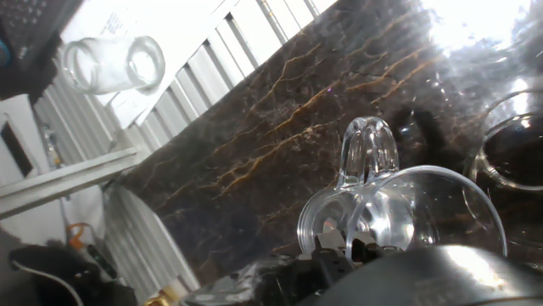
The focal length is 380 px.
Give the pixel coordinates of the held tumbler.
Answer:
[400, 212]

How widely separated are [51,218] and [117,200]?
0.220 meters

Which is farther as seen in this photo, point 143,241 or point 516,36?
point 143,241

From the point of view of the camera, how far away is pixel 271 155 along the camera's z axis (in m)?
0.453

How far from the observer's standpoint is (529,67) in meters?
0.304

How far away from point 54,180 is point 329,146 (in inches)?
13.35

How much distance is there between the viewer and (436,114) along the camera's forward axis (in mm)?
348

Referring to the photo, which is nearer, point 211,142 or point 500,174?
point 500,174

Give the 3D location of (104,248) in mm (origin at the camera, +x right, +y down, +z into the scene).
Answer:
(-313, 168, 700)

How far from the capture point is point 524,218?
0.333 metres

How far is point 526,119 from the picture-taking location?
1.027ft

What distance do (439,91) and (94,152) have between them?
1.768 feet

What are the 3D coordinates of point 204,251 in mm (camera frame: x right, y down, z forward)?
(-105, 138, 558)

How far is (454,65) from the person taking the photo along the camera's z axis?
1.085ft

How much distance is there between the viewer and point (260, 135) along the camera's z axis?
0.452 metres

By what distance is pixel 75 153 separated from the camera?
66.9 centimetres

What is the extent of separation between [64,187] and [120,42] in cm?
19.8

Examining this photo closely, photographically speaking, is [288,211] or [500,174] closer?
[500,174]

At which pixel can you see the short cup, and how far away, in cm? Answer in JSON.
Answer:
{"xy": [514, 157], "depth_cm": 32.4}
